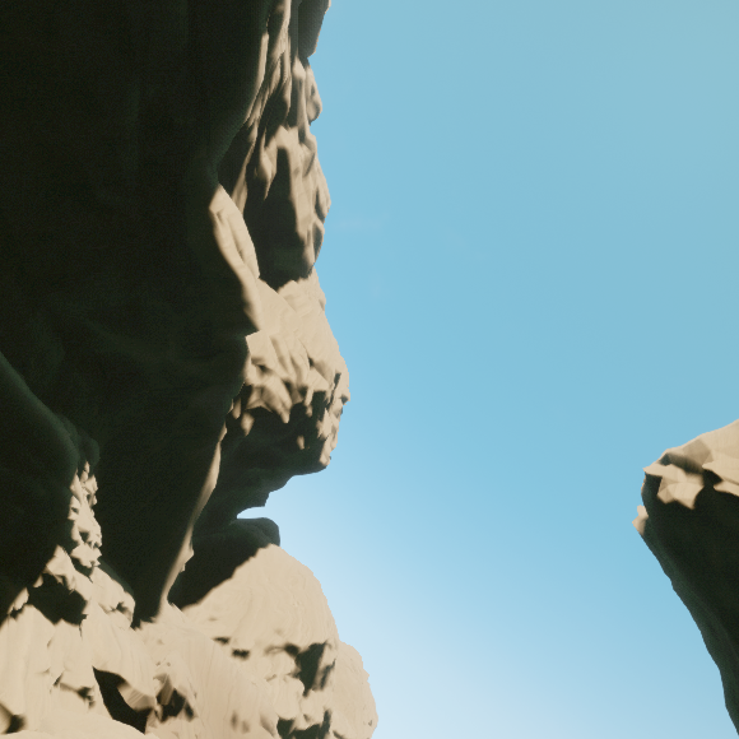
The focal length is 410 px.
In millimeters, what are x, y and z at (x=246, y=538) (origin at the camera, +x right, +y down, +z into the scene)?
(-12283, 16955, 40703)

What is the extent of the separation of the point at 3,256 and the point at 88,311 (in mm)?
4679

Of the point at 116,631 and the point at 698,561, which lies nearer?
the point at 698,561

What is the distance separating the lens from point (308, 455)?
49.6m

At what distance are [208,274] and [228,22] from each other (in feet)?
36.6

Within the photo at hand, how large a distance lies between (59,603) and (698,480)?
24.4m

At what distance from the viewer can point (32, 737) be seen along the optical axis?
7778mm

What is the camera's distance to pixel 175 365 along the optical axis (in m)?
24.0

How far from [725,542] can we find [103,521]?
2849 centimetres

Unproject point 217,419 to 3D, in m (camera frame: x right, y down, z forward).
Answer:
(-10.02, 3.37, 27.10)

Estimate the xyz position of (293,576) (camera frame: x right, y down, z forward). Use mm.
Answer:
(-7525, 20647, 40191)

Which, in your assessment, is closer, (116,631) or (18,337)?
(18,337)

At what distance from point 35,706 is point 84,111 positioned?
18262 mm

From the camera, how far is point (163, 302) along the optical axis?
2103 centimetres

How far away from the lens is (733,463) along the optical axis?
46.6 ft

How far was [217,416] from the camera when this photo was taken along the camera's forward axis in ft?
88.5

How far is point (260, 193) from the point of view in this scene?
38526 mm

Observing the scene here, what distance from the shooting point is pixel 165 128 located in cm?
1807

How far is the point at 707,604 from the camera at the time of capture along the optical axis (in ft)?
47.7

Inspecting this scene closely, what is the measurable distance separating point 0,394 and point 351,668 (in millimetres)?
64796

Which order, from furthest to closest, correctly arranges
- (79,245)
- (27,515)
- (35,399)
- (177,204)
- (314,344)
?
(314,344), (177,204), (79,245), (35,399), (27,515)

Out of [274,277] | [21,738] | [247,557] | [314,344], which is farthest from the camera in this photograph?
[274,277]
